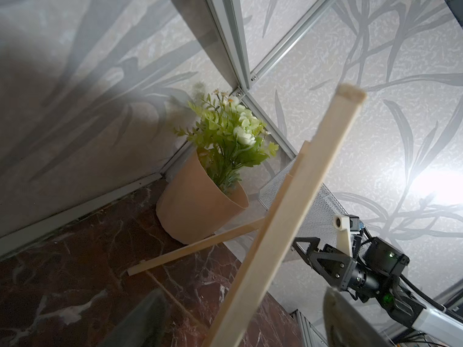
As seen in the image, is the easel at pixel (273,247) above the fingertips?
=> yep
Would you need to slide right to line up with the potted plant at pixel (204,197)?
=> nope
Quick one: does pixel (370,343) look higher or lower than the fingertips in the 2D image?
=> lower
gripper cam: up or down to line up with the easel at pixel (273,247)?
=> up
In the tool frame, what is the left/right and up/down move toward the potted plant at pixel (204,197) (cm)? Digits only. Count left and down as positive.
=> [8.5, 14.9]
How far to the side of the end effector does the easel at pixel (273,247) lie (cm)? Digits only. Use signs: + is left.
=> -0.9
